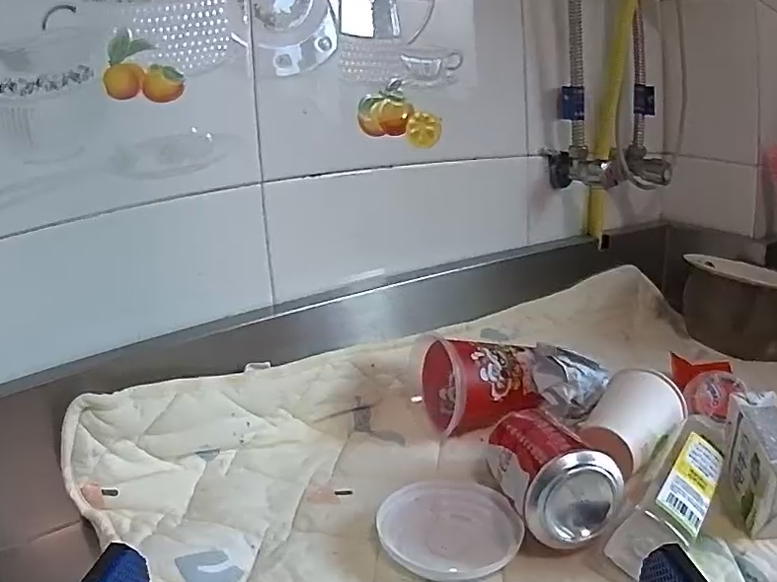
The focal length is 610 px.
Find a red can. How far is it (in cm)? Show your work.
Location: (566, 490)
Edges: (522, 517), (577, 438)
Size in pixels = sqrt((577 - 522)**2 + (517 - 438)**2) = 96 px
Real size ~ 5.7 cm
Depth = focal length * real size / size in pixels = 610 * 5.7 / 96 = 36.2 cm
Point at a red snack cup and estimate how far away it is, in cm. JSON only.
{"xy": [473, 384], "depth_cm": 48.4}
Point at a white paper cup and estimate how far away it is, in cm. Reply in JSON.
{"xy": [637, 410], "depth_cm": 43.4}
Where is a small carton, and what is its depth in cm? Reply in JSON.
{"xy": [769, 472], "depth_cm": 33.9}
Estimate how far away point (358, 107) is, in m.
0.51
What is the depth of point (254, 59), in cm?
43.7
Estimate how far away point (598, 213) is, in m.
0.74
